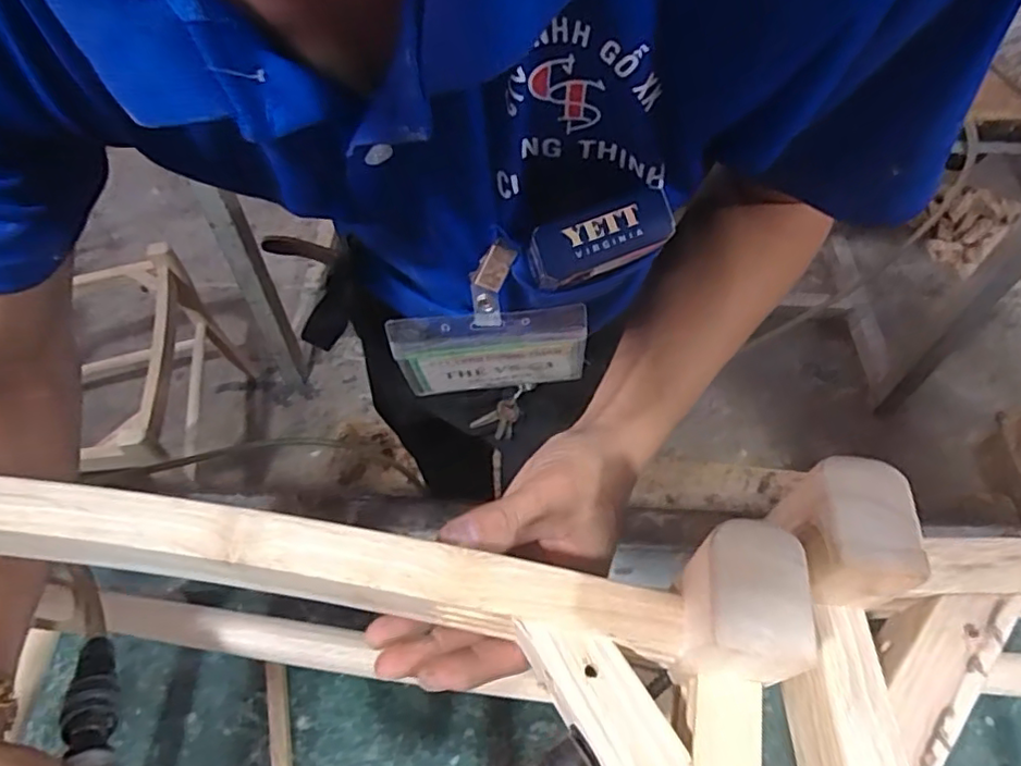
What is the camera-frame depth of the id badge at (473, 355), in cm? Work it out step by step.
Edges: (392, 355), (587, 339)
Real size across the view ≈ 10.8 cm
Apparent size = √((587 - 392)² + (355 - 339)²) = 196 px
Focal length ≈ 640 px
Distance = focal length · real size / apparent size = 640 · 10.8 / 196 = 35.3 cm
